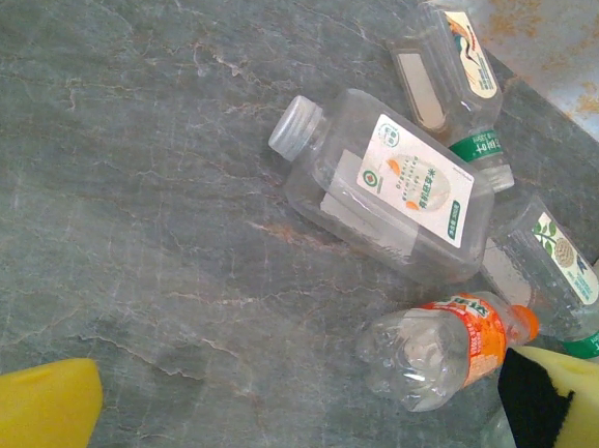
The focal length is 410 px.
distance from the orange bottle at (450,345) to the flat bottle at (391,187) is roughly 10.0 centimeters
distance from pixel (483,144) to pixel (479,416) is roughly 20.9 centimeters
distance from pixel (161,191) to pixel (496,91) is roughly 27.1 centimeters
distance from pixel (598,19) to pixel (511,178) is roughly 20.6 centimeters
